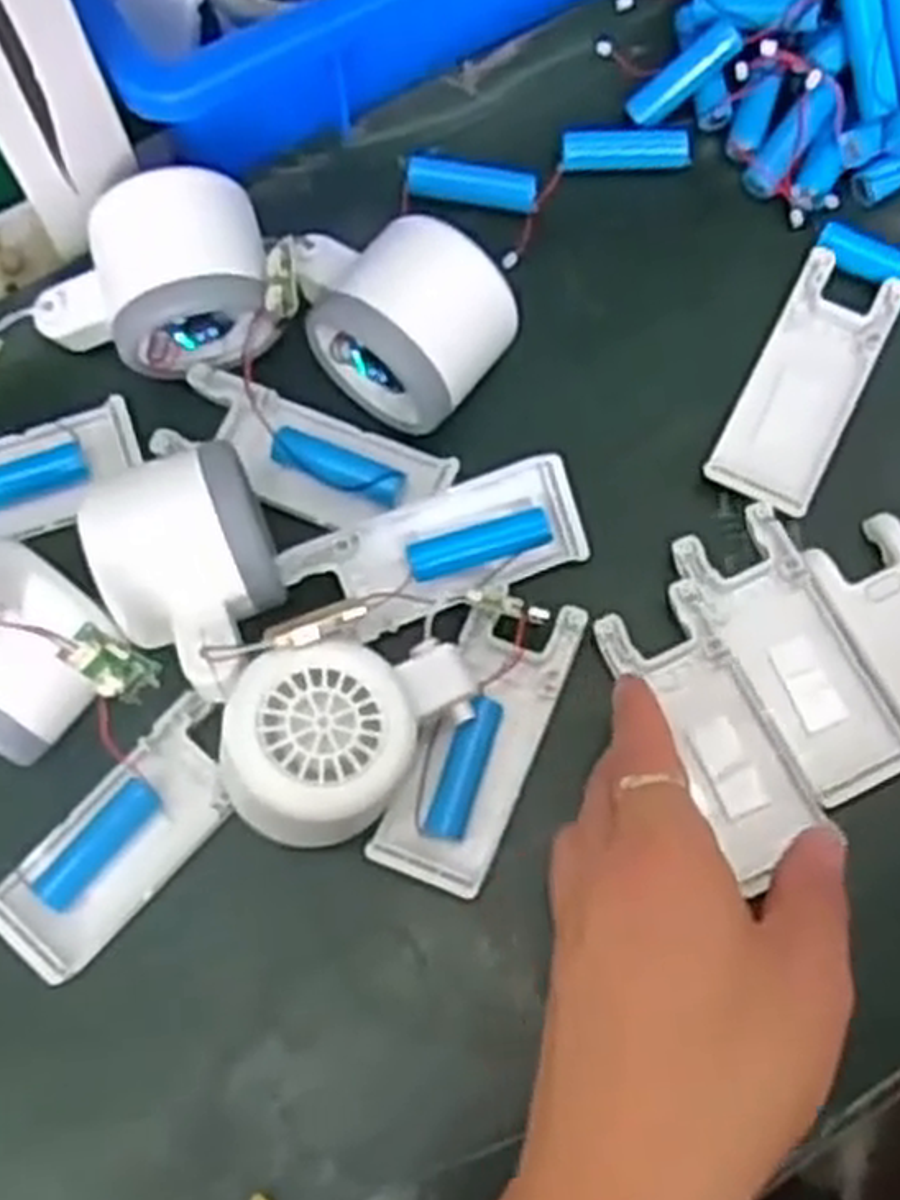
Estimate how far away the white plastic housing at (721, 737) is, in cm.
42.3
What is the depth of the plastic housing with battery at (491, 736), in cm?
41.0
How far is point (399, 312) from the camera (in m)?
0.409
